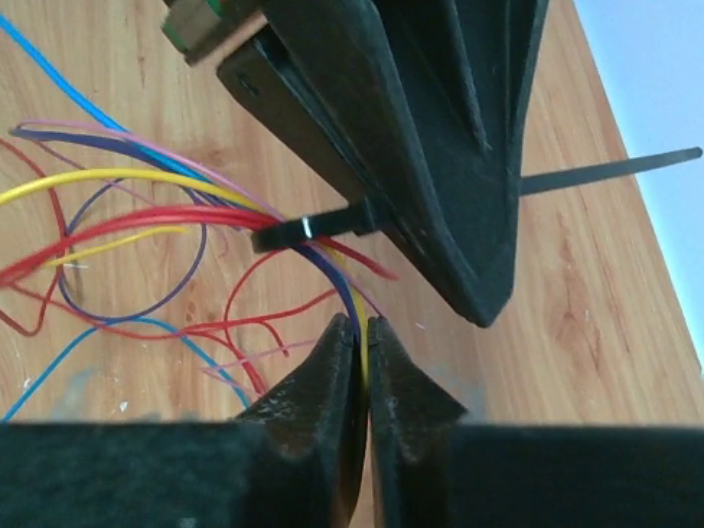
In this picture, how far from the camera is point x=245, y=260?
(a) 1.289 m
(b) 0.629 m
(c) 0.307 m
c
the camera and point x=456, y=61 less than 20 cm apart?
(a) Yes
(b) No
a
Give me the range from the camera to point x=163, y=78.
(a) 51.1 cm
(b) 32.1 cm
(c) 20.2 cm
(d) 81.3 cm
b
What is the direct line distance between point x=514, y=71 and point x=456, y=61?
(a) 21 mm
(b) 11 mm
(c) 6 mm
a
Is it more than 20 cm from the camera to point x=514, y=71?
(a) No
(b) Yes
a
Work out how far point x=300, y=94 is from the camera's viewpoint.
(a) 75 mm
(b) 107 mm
b
